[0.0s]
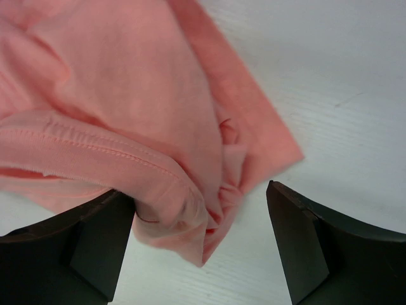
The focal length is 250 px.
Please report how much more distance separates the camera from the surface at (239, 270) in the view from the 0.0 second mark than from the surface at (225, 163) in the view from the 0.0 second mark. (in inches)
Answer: approx. 2.2 in
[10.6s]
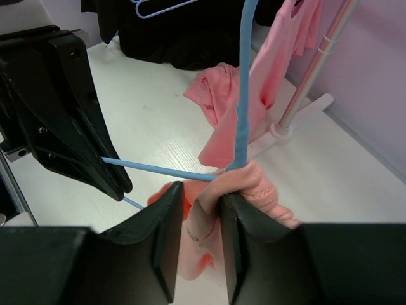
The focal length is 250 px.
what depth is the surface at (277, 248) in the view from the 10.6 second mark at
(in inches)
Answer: approx. 1.7 in
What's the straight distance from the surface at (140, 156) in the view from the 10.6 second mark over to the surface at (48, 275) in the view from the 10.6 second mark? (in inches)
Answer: approx. 21.9 in
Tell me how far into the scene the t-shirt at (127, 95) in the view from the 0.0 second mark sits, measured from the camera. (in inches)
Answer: approx. 5.5 in
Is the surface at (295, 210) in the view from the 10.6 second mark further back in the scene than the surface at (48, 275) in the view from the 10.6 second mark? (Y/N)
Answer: Y
